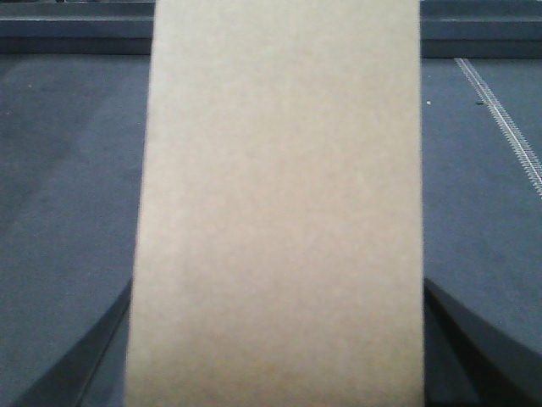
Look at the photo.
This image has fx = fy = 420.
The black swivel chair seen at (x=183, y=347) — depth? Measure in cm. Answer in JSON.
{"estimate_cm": null}

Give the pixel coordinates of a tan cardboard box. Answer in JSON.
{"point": [280, 194]}

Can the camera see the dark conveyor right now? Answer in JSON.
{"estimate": true}

